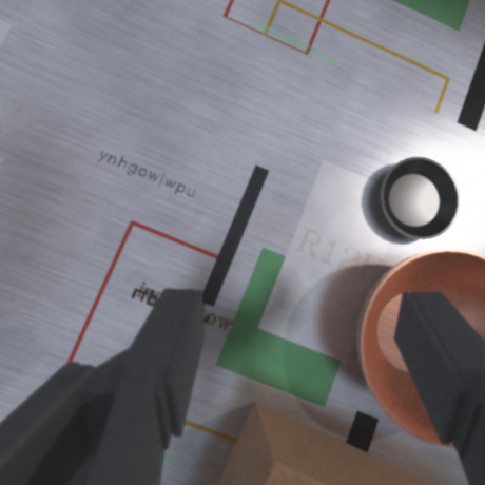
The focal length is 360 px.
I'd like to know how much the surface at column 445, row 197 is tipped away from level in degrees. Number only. 45
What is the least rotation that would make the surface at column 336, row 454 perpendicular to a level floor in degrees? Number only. 0
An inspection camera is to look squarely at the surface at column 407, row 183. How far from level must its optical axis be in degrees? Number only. 90
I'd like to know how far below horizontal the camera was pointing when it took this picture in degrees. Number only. 85
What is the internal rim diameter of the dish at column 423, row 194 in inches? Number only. 2
